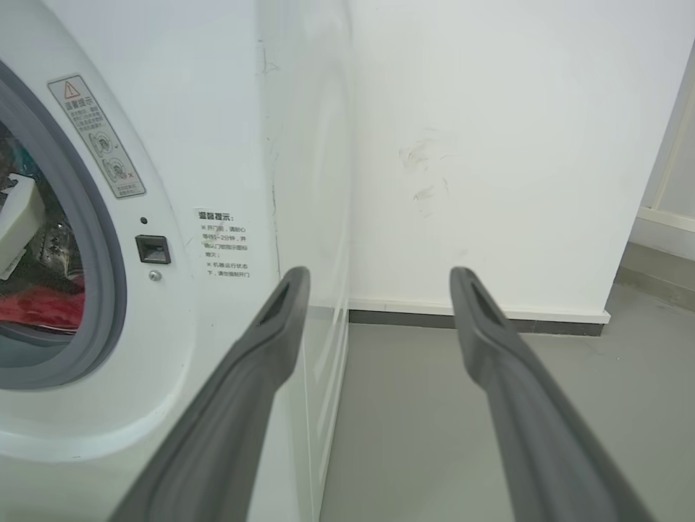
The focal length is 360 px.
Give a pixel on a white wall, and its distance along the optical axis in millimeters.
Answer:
[506, 146], 780 millimeters

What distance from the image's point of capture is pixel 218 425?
0.07 meters

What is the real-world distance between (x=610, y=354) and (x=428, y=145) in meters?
0.72

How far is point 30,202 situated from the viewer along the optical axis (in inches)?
12.84

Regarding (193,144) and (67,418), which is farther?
(67,418)

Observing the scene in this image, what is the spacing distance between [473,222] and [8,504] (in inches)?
37.14

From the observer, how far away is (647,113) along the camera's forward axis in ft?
2.31

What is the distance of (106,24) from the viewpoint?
0.20m

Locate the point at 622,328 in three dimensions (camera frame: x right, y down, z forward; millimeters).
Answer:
(812, 198, 983)

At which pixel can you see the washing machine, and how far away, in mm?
[202,182], 229 mm

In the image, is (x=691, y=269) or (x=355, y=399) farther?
(x=691, y=269)

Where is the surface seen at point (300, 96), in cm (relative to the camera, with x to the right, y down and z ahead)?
(-3.6, -12.7, 27.8)

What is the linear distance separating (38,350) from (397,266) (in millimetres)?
726

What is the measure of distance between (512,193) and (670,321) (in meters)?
0.72

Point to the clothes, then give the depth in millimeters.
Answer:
(36, 308), 398 millimeters

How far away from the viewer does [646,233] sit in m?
1.28

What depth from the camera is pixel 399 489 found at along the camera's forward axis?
593 millimetres

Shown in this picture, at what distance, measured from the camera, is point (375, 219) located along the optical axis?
901 millimetres

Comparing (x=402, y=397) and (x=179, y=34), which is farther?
(x=402, y=397)

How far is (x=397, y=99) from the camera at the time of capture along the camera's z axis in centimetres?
77.4
